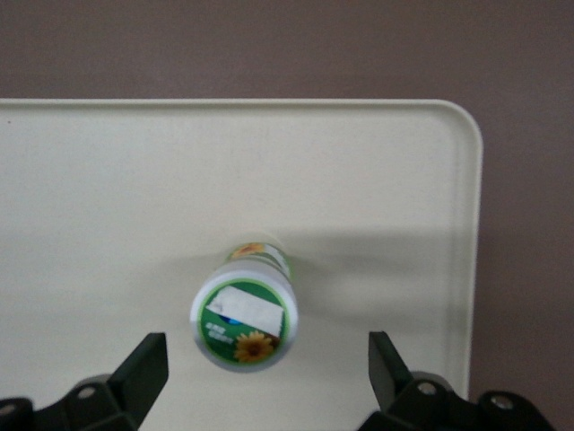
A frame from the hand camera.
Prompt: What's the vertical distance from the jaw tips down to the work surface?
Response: 0.107 m.

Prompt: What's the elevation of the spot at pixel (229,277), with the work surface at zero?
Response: 0.109 m.

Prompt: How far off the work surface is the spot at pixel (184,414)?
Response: 0.000 m.

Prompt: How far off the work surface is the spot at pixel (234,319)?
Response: 0.110 m.

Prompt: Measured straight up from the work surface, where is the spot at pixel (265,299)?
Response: 0.110 m.

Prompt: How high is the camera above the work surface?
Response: 0.256 m.

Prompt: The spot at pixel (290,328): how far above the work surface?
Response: 0.110 m.

